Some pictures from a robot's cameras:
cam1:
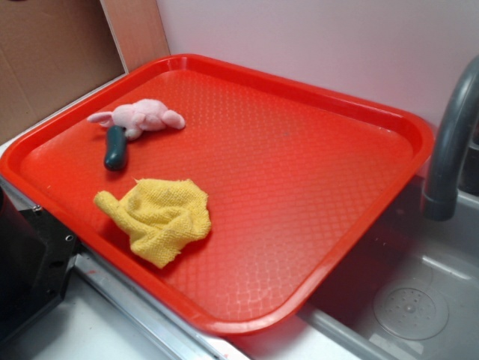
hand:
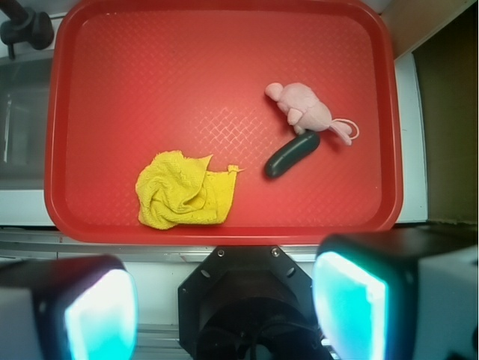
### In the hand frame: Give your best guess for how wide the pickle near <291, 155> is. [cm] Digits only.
2.4

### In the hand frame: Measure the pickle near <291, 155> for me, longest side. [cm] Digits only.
7.3

